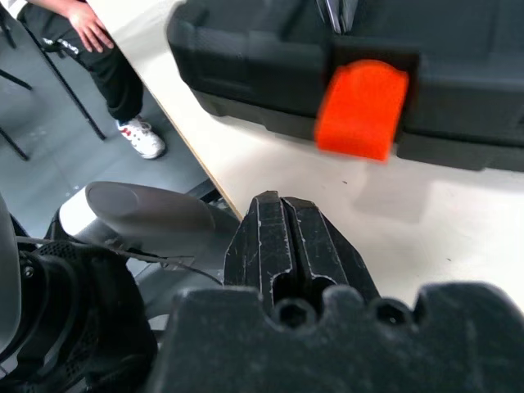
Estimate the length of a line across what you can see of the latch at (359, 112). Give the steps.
Real size ≈ 4.1 cm
Edges: (347, 155), (375, 59)
Apparent size = sqrt((375 - 347)^2 + (155 - 59)^2) = 100 px
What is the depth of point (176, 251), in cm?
39.8
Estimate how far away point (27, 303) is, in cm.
21.7
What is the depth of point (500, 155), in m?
0.14
